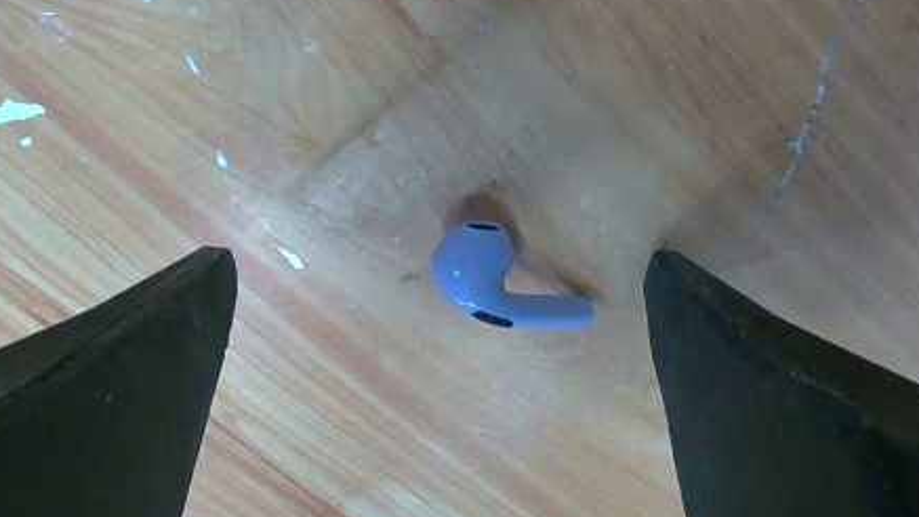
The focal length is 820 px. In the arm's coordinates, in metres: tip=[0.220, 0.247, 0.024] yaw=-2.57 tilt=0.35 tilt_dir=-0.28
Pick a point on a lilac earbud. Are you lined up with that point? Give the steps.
Lilac earbud: at (472, 259)
Where the gripper would land: (438, 270)
Gap right in the image ≈ 0.007 m
Gap up in the image ≈ 0.003 m
Image right, in the arm's axes = (cos(yaw), sin(yaw)) = (cos(-2.57), sin(-2.57)) = (-0.841, -0.541)
Image up, in the arm's axes = (-sin(yaw), cos(yaw)) = (0.541, -0.841)
Move = gap right × image right + gap up × image up = 0.007 × (-0.841, -0.541) + 0.003 × (0.541, -0.841) = (-0.004, -0.006) m
Goal = tip + move = (0.220, 0.247) + (-0.004, -0.006) = (0.216, 0.241) m
Length of the move = √((-0.004)² + (-0.006)²) = 0.007 m
Lined up (within 0.02 m)? 0.007 < 0.02, so yes
